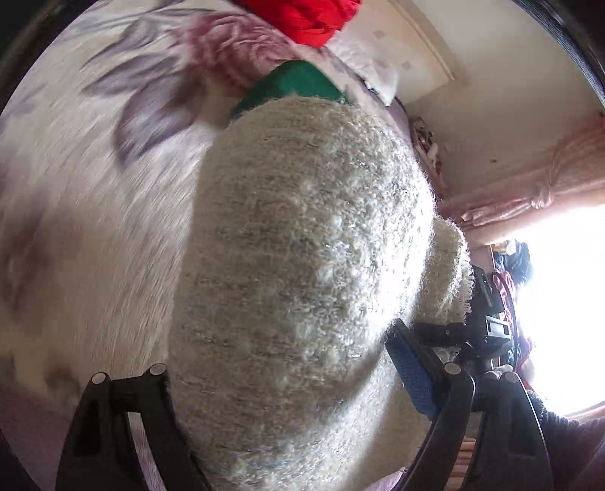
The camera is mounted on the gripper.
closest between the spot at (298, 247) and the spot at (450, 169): the spot at (298, 247)
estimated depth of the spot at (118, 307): 18.3 cm
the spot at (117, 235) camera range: 19.5 cm
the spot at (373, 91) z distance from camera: 85.7 cm
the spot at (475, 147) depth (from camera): 125.8 cm
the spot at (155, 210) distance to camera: 23.2 cm
